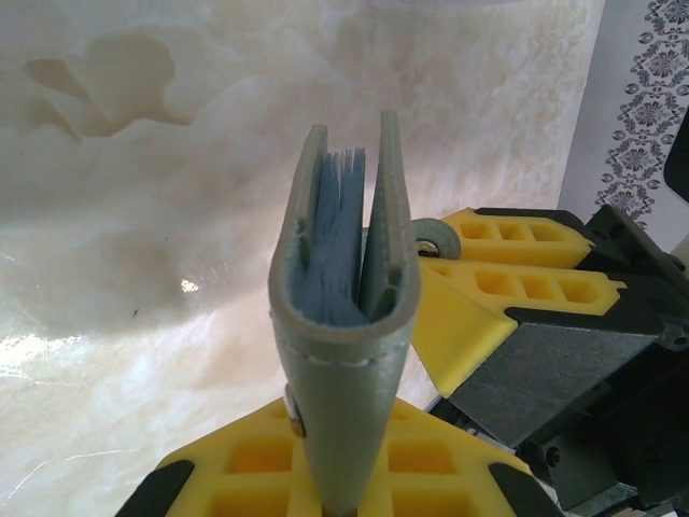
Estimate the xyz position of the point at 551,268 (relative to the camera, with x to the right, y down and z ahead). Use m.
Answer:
(0.063, 0.002, 0.124)

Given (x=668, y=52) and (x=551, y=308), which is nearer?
(x=551, y=308)

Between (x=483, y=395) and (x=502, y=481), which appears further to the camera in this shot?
(x=483, y=395)

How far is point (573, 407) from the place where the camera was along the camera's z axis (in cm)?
13.2

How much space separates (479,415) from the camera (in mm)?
131

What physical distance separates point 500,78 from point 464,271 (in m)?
0.263

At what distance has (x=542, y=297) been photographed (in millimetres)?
119

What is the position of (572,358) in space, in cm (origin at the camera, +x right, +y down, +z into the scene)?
(6.3, 2.6, 11.2)

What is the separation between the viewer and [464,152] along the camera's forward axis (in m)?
0.311

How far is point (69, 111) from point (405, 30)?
0.552ft

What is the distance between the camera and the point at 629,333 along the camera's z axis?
0.105 metres

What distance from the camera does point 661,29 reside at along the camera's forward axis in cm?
51.8

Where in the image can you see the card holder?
(345, 323)

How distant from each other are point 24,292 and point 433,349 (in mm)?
117

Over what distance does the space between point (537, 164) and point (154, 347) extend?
1.456 ft

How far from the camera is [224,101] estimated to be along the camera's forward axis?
148 millimetres

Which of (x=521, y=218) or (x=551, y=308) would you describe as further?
(x=521, y=218)

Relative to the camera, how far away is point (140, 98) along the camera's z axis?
126 mm
